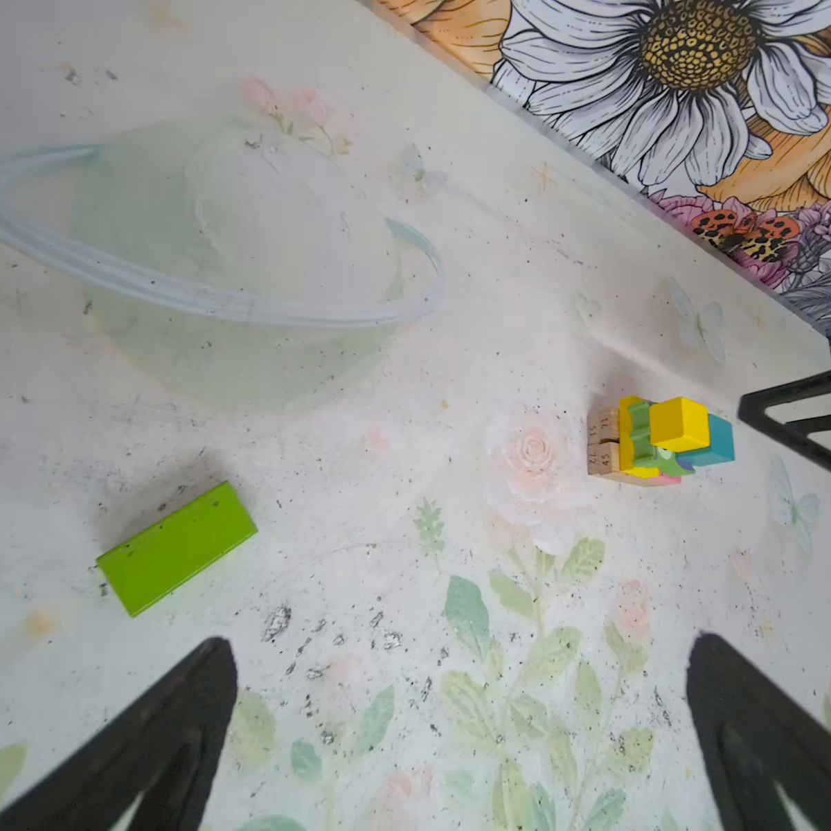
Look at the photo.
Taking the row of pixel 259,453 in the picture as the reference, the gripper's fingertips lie below it.
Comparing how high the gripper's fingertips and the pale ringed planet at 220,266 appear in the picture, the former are lower.
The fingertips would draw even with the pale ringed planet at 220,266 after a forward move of 0.235 m.
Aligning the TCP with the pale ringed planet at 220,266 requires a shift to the left.
